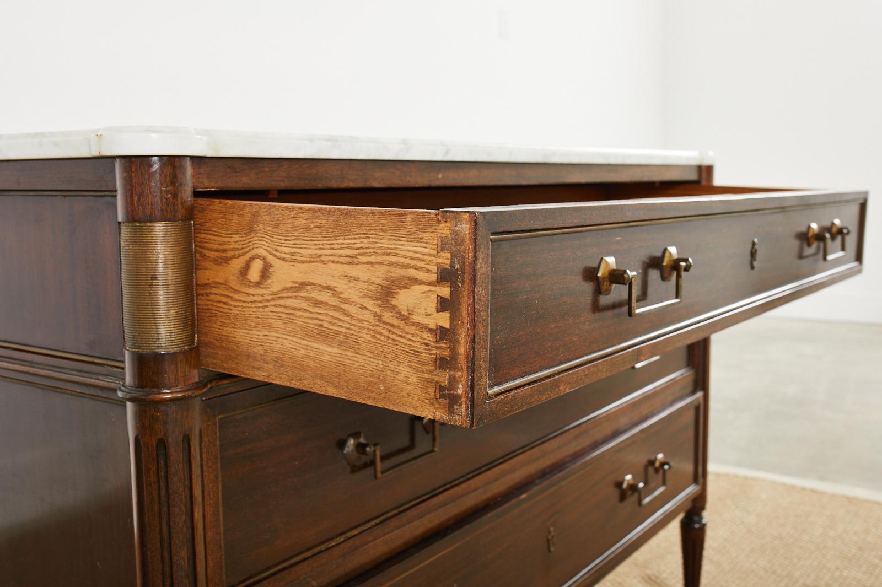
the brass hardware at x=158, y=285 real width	6 centimeters
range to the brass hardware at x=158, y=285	114 centimeters
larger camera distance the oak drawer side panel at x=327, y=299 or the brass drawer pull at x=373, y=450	the brass drawer pull
